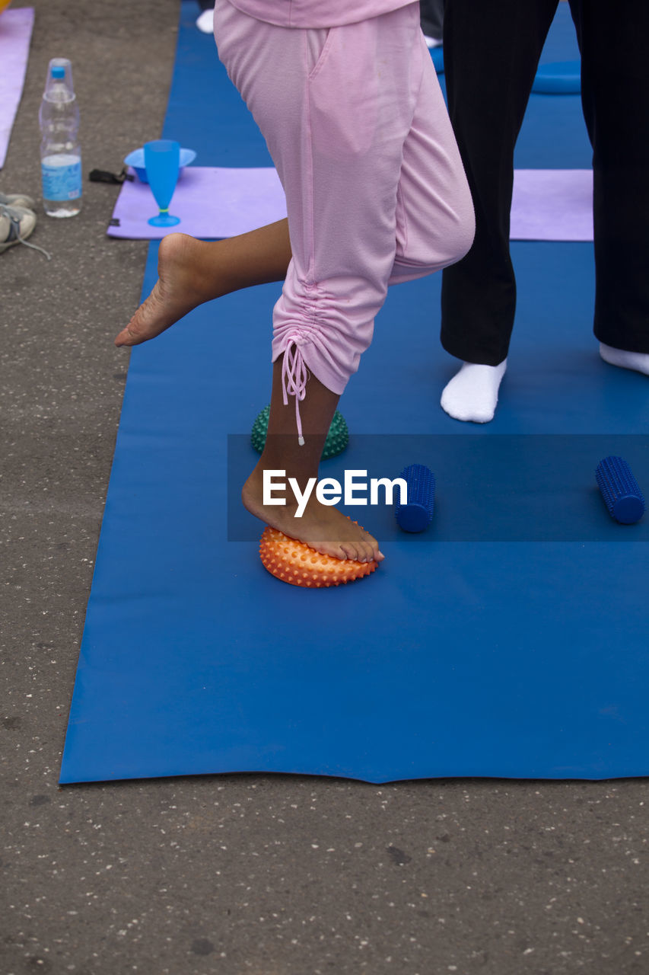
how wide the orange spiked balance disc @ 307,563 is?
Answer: 0.16 meters
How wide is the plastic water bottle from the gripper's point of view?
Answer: 0.08 meters
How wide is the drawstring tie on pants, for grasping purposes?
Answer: 0.03 meters
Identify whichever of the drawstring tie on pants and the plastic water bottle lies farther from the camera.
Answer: The plastic water bottle
